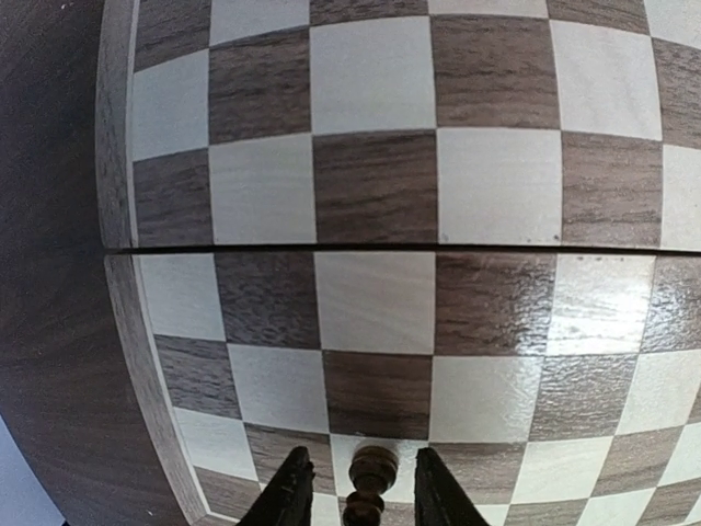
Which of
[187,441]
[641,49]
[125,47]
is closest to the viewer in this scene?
[641,49]

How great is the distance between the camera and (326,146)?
87 millimetres

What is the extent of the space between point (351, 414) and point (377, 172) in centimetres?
6.9

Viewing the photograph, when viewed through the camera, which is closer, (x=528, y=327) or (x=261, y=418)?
(x=528, y=327)

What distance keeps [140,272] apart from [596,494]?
0.577 ft

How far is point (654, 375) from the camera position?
0.084 meters

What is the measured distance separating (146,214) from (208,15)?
6.4 centimetres

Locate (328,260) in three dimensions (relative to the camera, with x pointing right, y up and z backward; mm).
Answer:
(-8, 4, -94)

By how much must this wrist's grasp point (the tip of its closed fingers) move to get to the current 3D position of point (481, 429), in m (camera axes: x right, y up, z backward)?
(0.034, 0.008, -0.005)

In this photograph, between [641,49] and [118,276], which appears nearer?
[641,49]

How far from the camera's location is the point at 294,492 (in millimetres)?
71

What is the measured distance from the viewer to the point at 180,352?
112 millimetres

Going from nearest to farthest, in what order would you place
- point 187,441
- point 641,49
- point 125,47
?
point 641,49, point 125,47, point 187,441

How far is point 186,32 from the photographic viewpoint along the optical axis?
0.086 m

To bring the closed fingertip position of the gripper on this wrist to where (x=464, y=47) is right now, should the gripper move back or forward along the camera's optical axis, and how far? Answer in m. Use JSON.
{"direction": "back", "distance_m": 0.018}

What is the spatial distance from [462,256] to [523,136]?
3.3 cm

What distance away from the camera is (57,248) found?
0.148 metres

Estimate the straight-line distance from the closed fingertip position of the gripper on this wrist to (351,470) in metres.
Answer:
0.012

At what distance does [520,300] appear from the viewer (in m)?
0.087

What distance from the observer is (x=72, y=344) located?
0.532ft

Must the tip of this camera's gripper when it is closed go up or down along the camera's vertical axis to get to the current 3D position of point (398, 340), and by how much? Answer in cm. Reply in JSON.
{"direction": "up", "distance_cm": 3.6}

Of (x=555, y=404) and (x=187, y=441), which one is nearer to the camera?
(x=555, y=404)

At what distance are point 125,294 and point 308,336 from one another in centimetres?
6.9

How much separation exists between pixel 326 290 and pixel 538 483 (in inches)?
3.71

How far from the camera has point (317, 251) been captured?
94 millimetres

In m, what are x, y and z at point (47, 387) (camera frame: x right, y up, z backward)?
(-0.215, -0.078, -0.182)

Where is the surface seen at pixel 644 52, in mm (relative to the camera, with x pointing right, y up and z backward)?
(74, 58, -65)
